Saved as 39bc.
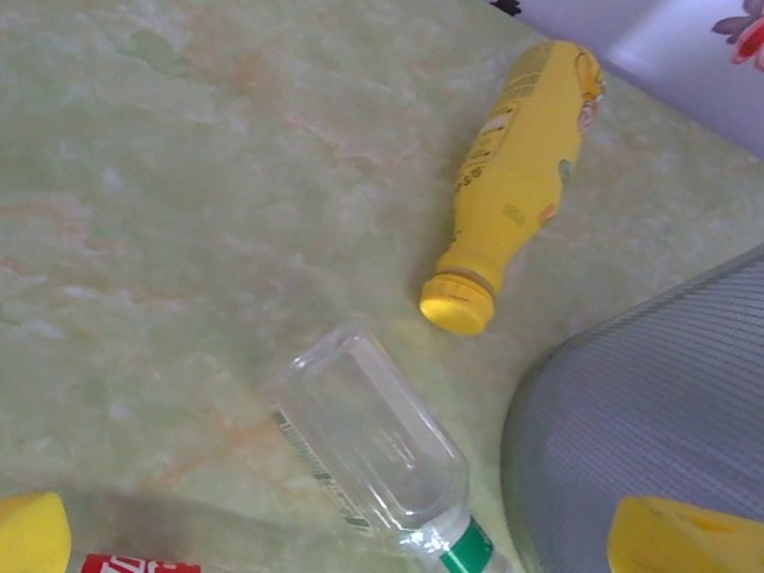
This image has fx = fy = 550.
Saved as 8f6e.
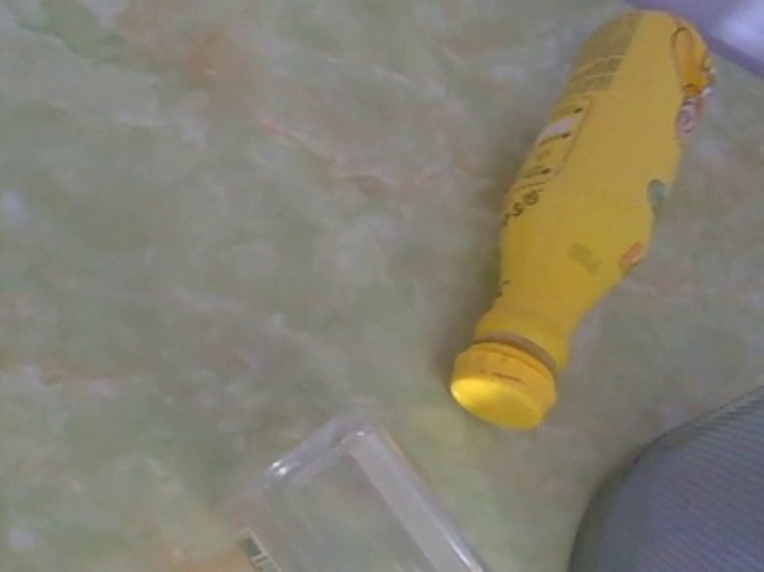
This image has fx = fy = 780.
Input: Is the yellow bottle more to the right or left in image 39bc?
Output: right
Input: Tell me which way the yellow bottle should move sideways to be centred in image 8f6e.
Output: left
